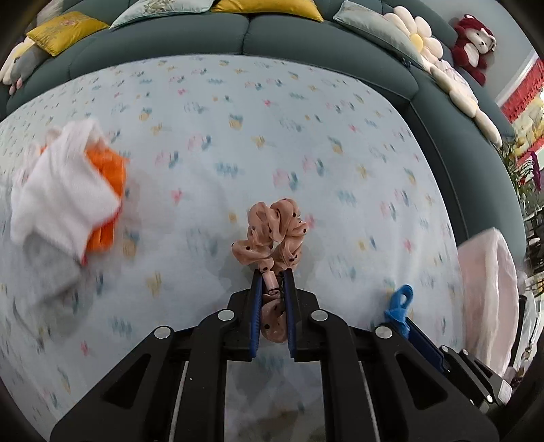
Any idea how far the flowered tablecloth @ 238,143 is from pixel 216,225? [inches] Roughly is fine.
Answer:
3 inches
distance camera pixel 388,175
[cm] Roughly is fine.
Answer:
19 centimeters
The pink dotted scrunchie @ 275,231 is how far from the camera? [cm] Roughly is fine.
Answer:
11 centimeters
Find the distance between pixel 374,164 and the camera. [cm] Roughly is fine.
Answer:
19 centimeters
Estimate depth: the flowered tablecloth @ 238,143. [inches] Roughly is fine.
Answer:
7 inches
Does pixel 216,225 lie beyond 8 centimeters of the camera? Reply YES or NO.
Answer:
YES
